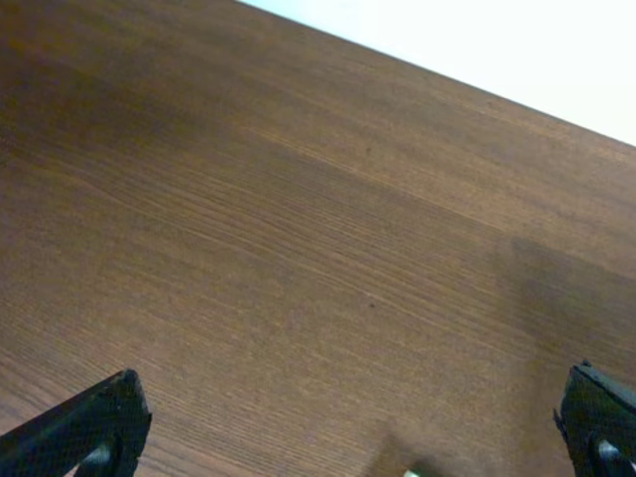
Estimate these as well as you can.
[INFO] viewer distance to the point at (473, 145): 41 cm
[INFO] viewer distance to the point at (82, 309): 34 cm
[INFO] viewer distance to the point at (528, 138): 41 cm
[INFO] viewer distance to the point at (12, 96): 42 cm
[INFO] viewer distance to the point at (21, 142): 40 cm
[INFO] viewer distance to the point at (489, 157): 40 cm
